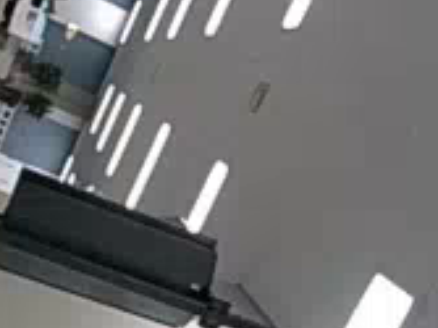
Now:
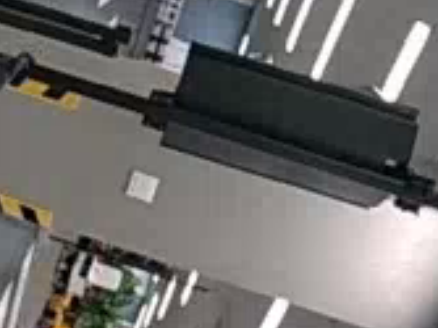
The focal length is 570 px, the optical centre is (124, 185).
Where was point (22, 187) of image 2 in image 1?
out of view
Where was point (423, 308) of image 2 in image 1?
out of view
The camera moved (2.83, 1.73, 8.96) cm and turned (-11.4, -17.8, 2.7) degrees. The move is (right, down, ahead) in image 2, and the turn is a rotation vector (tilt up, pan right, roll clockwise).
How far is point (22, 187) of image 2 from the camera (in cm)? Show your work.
Match in image 1: out of view, so can't triangulate
Depth ≈ 275.0 cm
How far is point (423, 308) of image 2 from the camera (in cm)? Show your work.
Match in image 1: out of view, so can't triangulate
Depth ≈ 266.2 cm
